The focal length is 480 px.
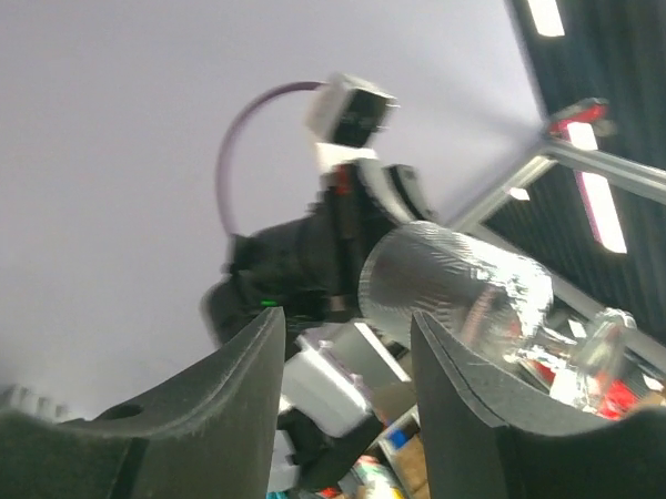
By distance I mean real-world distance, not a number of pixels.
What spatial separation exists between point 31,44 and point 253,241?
390 millimetres

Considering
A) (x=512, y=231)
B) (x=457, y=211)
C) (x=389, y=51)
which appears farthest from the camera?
(x=512, y=231)

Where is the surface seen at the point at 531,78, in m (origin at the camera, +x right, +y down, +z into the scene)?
(0.358, -0.310, 0.845)

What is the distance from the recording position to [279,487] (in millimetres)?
527

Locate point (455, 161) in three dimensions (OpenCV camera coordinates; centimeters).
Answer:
(22.4, -16.0, 86.1)

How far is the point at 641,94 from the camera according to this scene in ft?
8.786

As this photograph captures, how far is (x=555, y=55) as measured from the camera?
307.6 centimetres

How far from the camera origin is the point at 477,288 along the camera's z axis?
0.259 metres

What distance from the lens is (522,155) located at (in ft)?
3.001

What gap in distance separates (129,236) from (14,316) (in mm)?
190

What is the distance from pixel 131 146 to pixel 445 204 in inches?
21.33

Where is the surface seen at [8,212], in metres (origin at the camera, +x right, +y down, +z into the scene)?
(-0.413, -0.047, 0.624)

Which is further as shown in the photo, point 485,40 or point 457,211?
point 457,211

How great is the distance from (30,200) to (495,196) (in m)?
0.759

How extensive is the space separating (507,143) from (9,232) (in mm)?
811

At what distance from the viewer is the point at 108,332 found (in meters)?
0.741

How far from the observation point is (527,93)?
0.857 m

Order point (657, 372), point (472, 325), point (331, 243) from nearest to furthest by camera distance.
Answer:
point (472, 325) → point (331, 243) → point (657, 372)

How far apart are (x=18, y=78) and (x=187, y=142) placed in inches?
7.85

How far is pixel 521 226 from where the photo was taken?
5.037 meters

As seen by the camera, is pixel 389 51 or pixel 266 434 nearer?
pixel 266 434

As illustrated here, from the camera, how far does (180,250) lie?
28.81 inches

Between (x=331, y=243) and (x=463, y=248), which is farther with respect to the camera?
(x=331, y=243)
